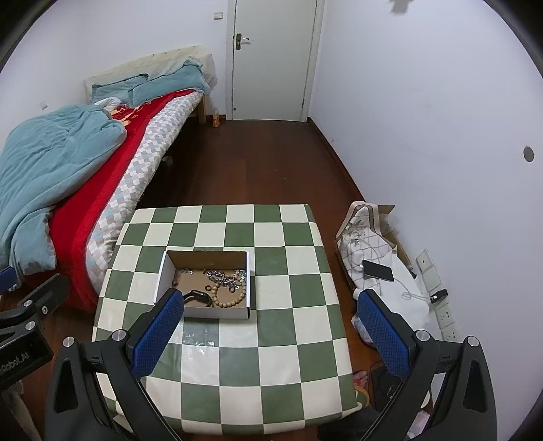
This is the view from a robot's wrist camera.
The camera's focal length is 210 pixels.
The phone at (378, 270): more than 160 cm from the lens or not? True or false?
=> False.
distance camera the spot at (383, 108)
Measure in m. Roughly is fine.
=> Approximately 0.91 m.
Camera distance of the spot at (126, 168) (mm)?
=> Approximately 669 mm.
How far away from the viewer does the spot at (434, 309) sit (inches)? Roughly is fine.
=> Approximately 25 in.
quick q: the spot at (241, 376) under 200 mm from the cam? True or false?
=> False.
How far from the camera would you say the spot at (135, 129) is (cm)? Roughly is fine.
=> Approximately 86 cm.
